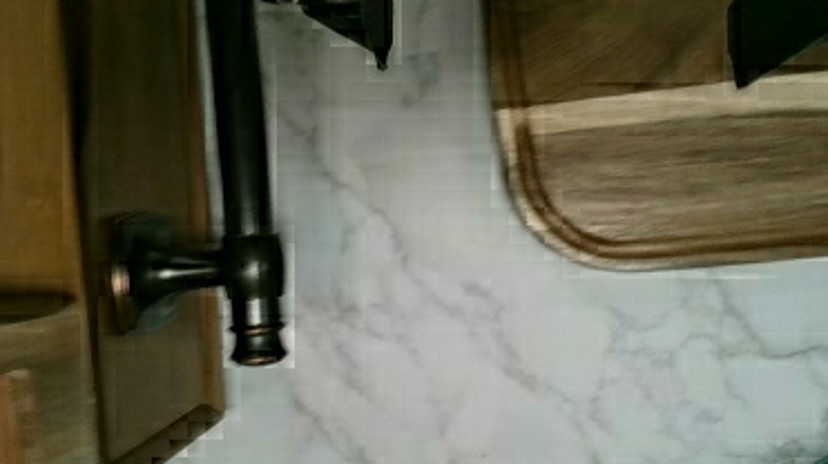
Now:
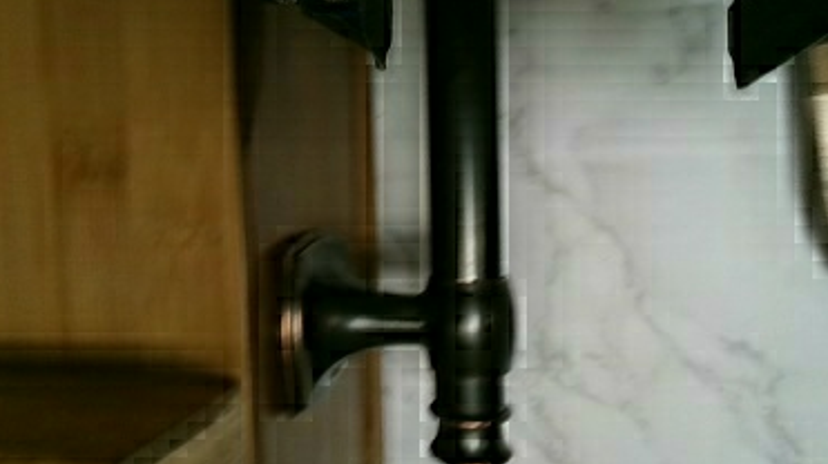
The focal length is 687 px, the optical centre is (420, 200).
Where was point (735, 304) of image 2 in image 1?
[468, 259]
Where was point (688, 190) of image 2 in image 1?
[431, 180]
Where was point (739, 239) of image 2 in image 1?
[467, 212]
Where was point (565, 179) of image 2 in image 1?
[348, 177]
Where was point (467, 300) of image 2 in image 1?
[246, 247]
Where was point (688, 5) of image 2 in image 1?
[421, 54]
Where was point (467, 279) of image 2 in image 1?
[246, 234]
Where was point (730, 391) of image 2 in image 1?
[470, 322]
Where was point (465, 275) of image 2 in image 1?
[244, 231]
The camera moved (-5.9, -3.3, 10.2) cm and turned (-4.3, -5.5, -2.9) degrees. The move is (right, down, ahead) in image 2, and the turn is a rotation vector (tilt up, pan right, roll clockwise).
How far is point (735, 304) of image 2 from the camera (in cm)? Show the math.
Match in image 1: (468, 259)
Lens distortion: small
With the camera's turn undone = (468, 259) rotated by (4.3, 5.5, 2.9) degrees = (533, 212)
Parallax in x = 533 - 735 = -202 px
Pixels from centre = 533 - 420 = 113 px
Depth = (focal length * move right - pixels from centre * move ahead) / parallax = (687 * (-5.9) - 113 * 10.2) / (-202) = (-4053.3 - 1152.6) / (-202) = -5205.9 / (-202) = 25.8 cm
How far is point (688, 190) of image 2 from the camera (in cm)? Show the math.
Match in image 1: (431, 180)
Lens distortion: small
With the camera's turn undone = (431, 180) rotated by (4.3, 5.5, 2.9) degrees = (500, 130)
Parallax in x = 500 - 688 = -188 px
Pixels from centre = 500 - 420 = 80 px
Depth = (focal length * move right - pixels from centre * move ahead) / parallax = (687 * (-5.9) - 80 * 10.2) / (-188) = (-4053.3 - 816) / (-188) = -4869.3 / (-188) = 25.9 cm
